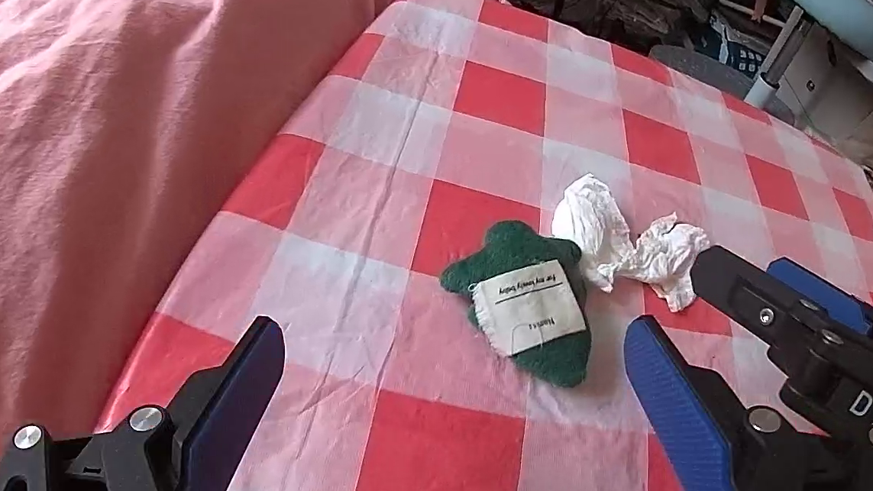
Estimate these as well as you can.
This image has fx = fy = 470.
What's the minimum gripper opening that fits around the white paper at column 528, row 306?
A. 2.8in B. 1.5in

B

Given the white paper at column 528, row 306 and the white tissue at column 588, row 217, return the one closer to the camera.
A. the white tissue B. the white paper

B

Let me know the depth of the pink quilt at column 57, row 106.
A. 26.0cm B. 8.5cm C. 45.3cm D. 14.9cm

D

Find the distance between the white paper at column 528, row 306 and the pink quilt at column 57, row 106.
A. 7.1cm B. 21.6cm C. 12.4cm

B

